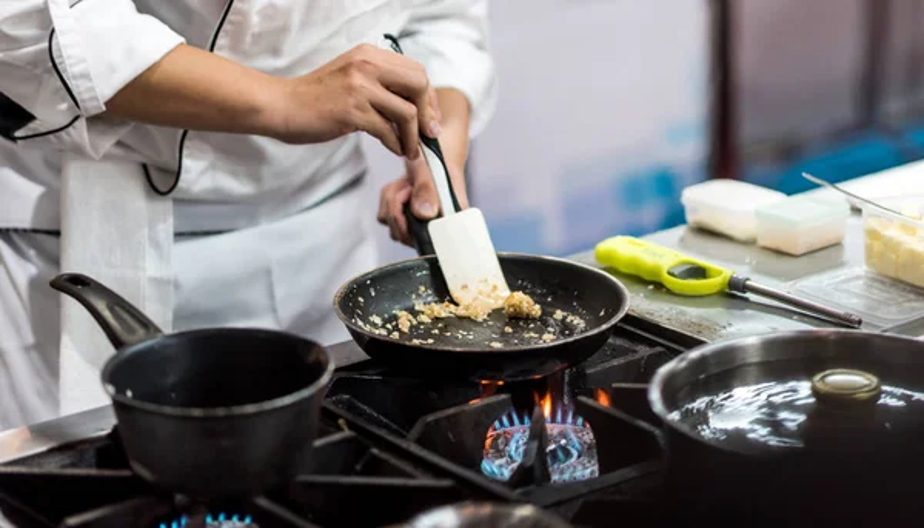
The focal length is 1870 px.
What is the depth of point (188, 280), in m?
1.958
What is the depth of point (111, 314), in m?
1.425
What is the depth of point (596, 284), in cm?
172.0
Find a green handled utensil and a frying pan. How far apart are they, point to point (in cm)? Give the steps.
Green handled utensil: at (696, 274), depth ≈ 181.3 cm
Frying pan: at (488, 334), depth ≈ 167.0 cm
Offset across the image ≈ 21.0 cm
Depth offset = 181.3 - 167.0 = 14.3 cm
Distance = √(offset across the image² + depth offset²) = √(21.0² + 14.3²) = 25.4 cm
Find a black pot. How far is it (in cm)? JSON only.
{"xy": [208, 397], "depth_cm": 137.4}
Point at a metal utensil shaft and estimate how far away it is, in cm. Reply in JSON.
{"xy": [793, 300], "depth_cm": 172.0}
